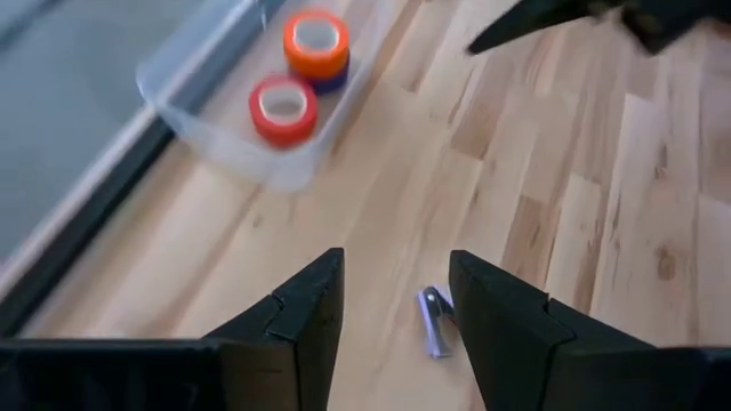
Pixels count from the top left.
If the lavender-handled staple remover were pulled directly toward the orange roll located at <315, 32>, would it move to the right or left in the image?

Left

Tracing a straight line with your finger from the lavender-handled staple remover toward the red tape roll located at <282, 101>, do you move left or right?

Left

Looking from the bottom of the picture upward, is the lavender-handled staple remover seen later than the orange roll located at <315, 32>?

No

